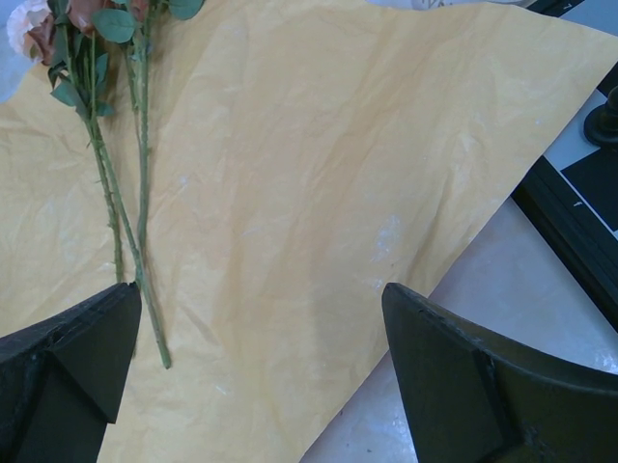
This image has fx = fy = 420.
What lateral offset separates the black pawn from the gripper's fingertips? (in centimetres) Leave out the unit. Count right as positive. 15.4
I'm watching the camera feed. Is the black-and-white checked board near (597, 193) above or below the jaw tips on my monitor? above
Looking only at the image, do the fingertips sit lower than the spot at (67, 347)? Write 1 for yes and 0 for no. 0
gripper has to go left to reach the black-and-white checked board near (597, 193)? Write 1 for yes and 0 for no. 0
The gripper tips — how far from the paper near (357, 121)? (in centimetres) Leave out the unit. 17.2
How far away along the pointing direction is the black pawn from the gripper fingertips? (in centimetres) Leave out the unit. 7.2
